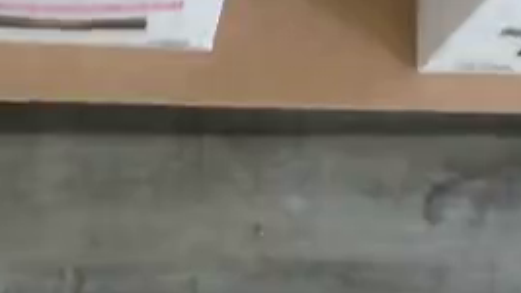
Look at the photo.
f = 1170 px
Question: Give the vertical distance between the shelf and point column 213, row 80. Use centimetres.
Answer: 0.0 cm

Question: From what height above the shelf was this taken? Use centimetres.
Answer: 43.5 cm

